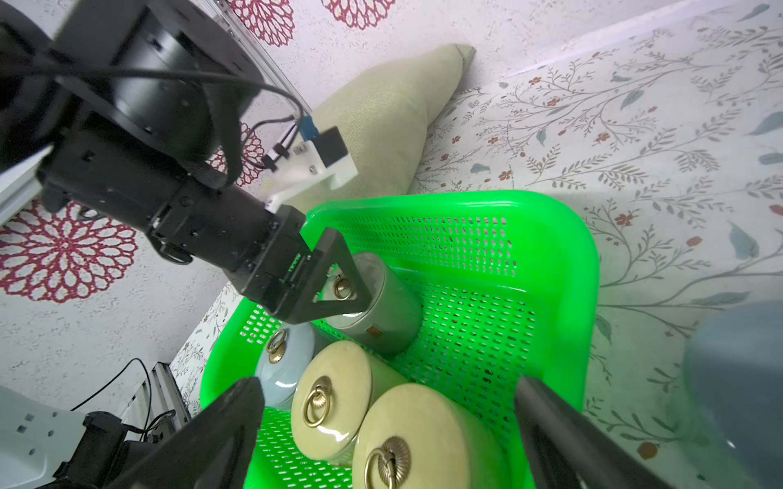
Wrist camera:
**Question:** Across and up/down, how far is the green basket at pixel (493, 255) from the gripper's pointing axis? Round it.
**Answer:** 10 centimetres to the right, 4 centimetres down.

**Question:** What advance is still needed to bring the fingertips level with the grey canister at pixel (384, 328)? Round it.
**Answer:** Around 14 centimetres.

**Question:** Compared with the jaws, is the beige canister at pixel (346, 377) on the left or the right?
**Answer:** Left.

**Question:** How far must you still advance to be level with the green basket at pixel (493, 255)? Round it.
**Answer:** Around 17 centimetres.

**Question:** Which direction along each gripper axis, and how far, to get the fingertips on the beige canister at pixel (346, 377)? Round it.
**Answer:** 3 centimetres to the left, 9 centimetres down, 8 centimetres forward.

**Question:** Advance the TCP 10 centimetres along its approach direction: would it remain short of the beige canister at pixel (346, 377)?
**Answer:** No.

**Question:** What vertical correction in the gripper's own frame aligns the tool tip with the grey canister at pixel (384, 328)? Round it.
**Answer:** 10 centimetres down.

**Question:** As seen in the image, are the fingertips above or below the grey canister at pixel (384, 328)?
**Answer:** Below.

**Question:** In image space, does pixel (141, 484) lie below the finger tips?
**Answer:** Yes.

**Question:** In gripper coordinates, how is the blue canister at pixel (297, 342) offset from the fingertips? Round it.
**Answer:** 9 centimetres to the left, 12 centimetres down, 14 centimetres forward.

